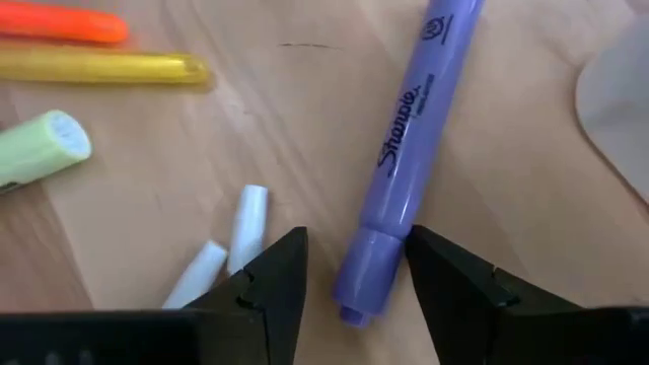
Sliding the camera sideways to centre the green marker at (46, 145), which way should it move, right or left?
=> left
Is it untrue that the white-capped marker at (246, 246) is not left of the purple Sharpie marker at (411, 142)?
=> yes
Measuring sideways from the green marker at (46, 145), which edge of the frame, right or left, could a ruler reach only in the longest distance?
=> right
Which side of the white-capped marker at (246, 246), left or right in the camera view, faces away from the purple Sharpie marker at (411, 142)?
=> left
